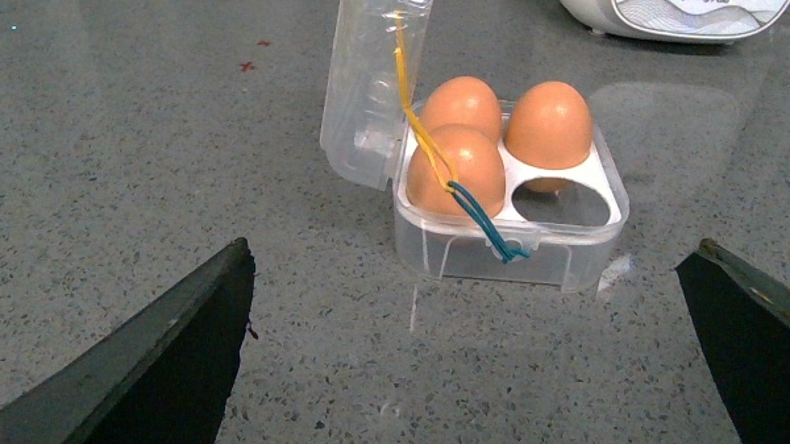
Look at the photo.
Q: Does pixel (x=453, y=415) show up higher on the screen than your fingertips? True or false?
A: False.
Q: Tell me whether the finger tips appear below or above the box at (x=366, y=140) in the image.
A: Below.
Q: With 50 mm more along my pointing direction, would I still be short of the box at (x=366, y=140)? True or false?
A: True.
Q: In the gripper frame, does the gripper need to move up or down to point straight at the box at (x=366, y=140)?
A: Down.
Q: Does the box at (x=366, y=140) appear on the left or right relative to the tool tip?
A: left
